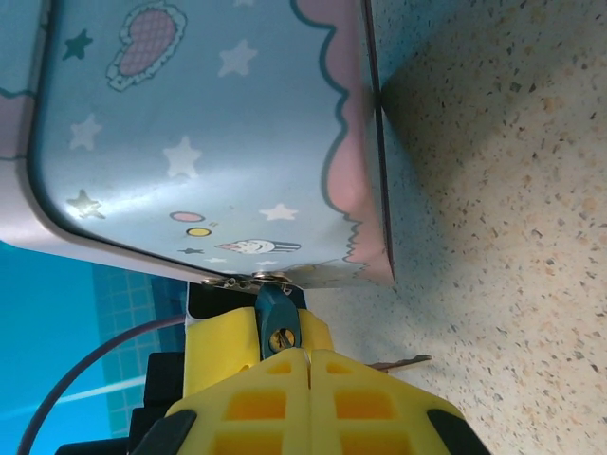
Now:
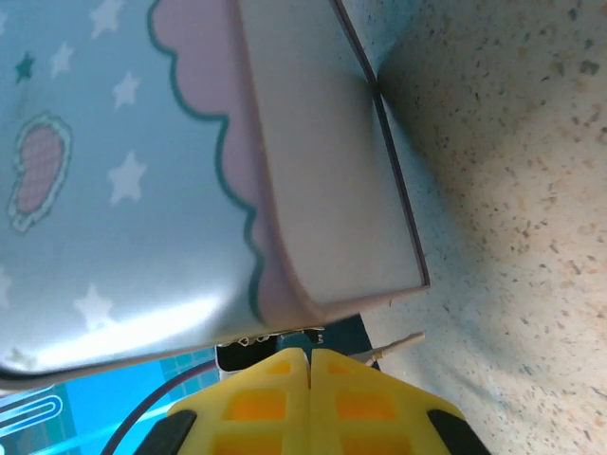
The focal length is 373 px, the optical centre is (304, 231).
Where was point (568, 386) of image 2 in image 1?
[480, 332]
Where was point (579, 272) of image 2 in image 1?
[496, 236]
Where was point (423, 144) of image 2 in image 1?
[396, 144]
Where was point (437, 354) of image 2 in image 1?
[380, 337]
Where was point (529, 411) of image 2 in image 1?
[450, 366]
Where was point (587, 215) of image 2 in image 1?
[505, 192]
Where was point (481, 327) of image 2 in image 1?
[422, 300]
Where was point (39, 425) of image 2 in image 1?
out of view
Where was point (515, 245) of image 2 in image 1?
[456, 222]
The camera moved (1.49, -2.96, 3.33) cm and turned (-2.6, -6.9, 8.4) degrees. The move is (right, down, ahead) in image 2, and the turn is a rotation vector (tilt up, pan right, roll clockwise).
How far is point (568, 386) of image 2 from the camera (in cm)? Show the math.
In image 1: (480, 332)
Lens distortion: small
With the camera's turn undone = (480, 332) rotated by (2.6, 6.9, -8.4) degrees = (549, 289)
Disparity in y = 289 - 386 = -97 px
Pixels from centre = 289 - 231 = 58 px
Depth = (focal length × move down - pixels from centre × move ahead) / disparity = (373 × (-2.96) - 58 × 3.33) / (-97) = (-1104.08 - 193.14) / (-97) = -1297.22 / (-97) = 13.4 cm
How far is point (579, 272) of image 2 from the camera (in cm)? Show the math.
In image 1: (496, 236)
Lens distortion: small
With the camera's turn undone = (496, 236) rotated by (2.6, 6.9, -8.4) degrees = (554, 185)
Disparity in y = 185 - 272 = -87 px
Pixels from centre = 185 - 231 = -46 px
Depth = (focal length × move down - pixels from centre × move ahead) / disparity = (373 × (-2.96) - (-46) × 3.33) / (-87) = (-1104.08 - (-153.18)) / (-87) = -950.9 / (-87) = 10.9 cm
